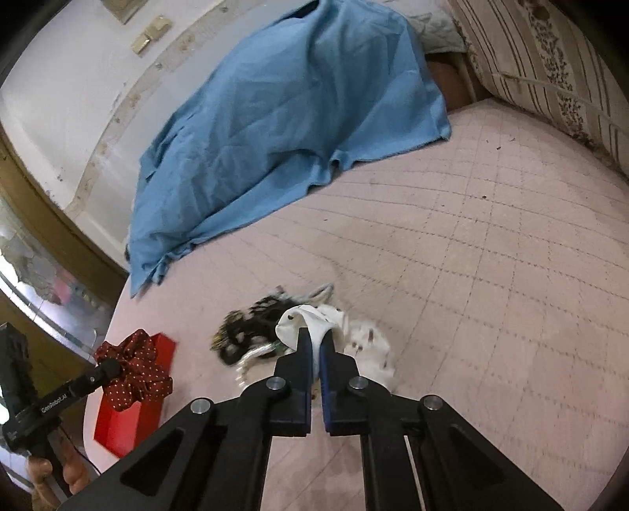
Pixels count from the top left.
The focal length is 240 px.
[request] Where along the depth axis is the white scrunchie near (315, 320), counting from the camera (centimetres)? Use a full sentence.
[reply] The camera is separated from the white scrunchie near (315, 320) by 11.6 centimetres.
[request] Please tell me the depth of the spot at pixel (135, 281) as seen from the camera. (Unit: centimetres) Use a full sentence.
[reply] The estimated depth of the spot at pixel (135, 281) from the camera is 62.0 centimetres.
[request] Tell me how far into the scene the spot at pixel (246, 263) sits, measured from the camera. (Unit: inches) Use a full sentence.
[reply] Measured from the camera, the spot at pixel (246, 263) is 14.8 inches away.
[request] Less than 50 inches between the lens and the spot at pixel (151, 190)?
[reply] Yep.
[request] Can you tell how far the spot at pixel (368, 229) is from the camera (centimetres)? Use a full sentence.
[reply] Seen from the camera, the spot at pixel (368, 229) lies at a depth of 27.5 centimetres.
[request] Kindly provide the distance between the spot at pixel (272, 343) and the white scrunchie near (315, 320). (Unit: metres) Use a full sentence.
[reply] A string stretched from the spot at pixel (272, 343) to the white scrunchie near (315, 320) would measure 0.126 metres.
